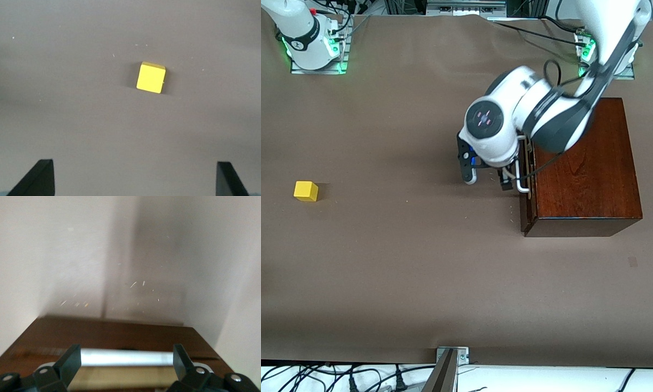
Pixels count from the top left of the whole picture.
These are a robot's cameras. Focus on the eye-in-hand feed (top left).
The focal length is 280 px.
[request] I need the width of the block near (151,77).
A) 0.055 metres
B) 0.088 metres
C) 0.140 metres
D) 0.223 metres
[reply] A
[request] Compute the depth of the block near (151,77) in camera coordinates.
A) 0.563 metres
B) 0.911 metres
[reply] A
